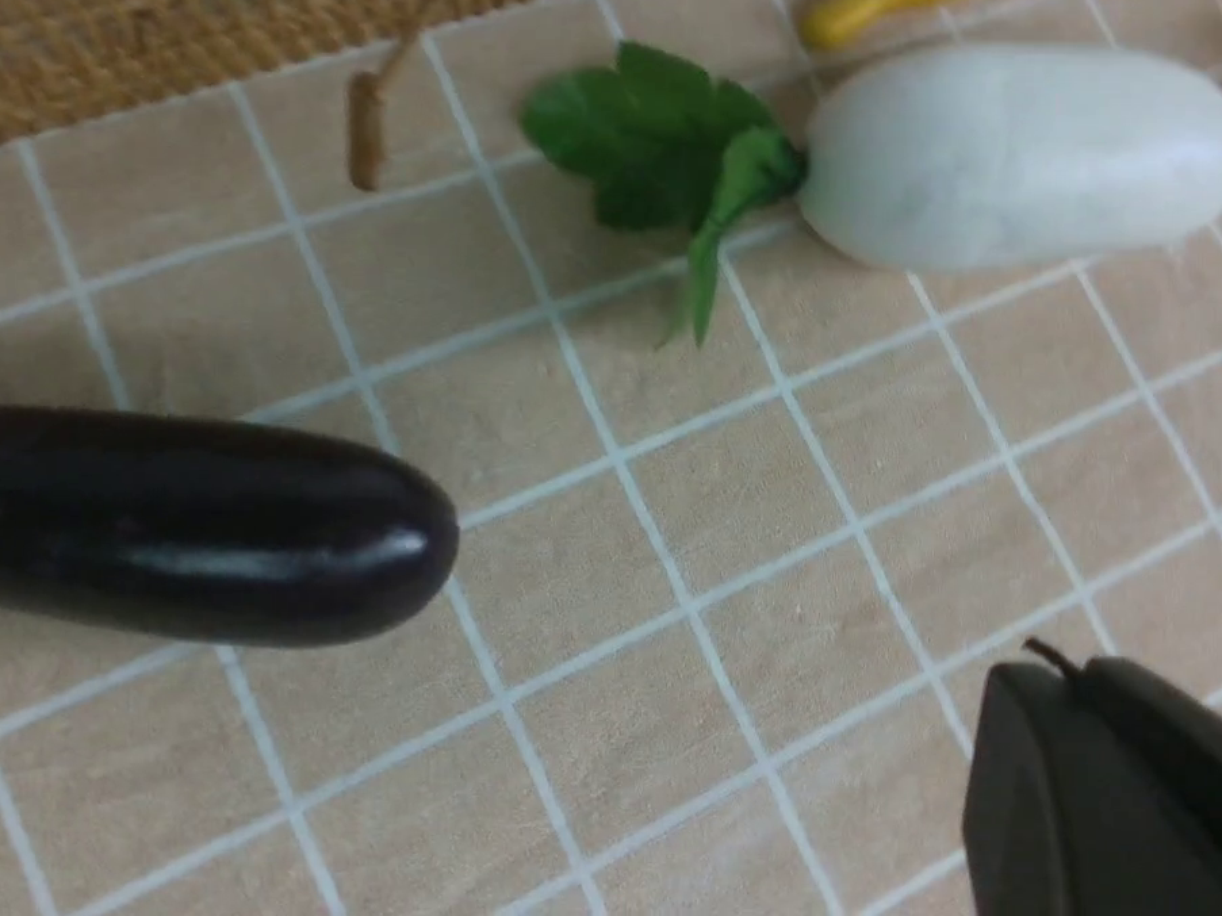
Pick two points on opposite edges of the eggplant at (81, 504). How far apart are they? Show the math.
Actual size ≈ 3.8 cm
Endpoints: (71, 620), (91, 410)
Apparent size = √((91 - 71)² + (620 - 410)²) = 211 px
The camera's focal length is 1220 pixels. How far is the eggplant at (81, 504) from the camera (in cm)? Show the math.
Depth = focal length × actual size / apparent size = 1220 × 3.8 / 211 = 22.0 cm
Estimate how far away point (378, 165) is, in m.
0.294
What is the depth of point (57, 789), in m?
0.244
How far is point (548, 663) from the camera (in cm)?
27.2
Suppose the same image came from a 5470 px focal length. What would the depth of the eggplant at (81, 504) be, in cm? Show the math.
Depth = focal length × actual size / apparent size = 5470 × 3.8 / 211 = 98.5 cm
